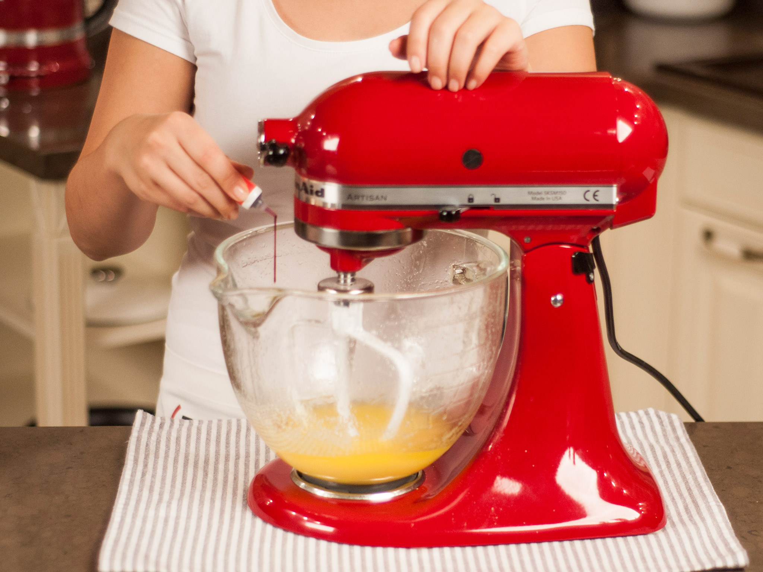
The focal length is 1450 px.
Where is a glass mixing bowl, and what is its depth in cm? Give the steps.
Location: (361, 349)
Opposite edges: (224, 352), (499, 347)
Span in the image = √((499 - 224)² + (352 - 347)²) = 275 px
True span ≈ 21.3 cm
Distance from the camera = focal length · true span / span in the image = 1450 · 21.3 / 275 = 112.3 cm
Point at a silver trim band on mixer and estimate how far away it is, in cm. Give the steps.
Location: (457, 197)
Opposite edges: (294, 192), (615, 197)
Span in the image = √((615 - 294)² + (197 - 192)²) = 321 px
True span ≈ 24.5 cm
Distance from the camera = focal length · true span / span in the image = 1450 · 24.5 / 321 = 110.7 cm
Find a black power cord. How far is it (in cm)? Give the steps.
Location: (617, 346)
Opposite edges: (591, 242), (693, 419)
Span in the image = √((693 - 591)² + (419 - 242)²) = 204 px
True span ≈ 17.4 cm
Distance from the camera = focal length · true span / span in the image = 1450 · 17.4 / 204 = 123.7 cm
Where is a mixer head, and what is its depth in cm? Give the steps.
Location: (467, 160)
Opposite edges: (262, 163), (665, 148)
Span in the image = √((665 - 262)² + (163 - 148)²) = 403 px
True span ≈ 30.7 cm
Distance from the camera = focal length · true span / span in the image = 1450 · 30.7 / 403 = 110.5 cm
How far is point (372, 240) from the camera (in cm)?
110.9
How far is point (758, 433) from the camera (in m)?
1.313
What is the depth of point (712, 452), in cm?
127.9
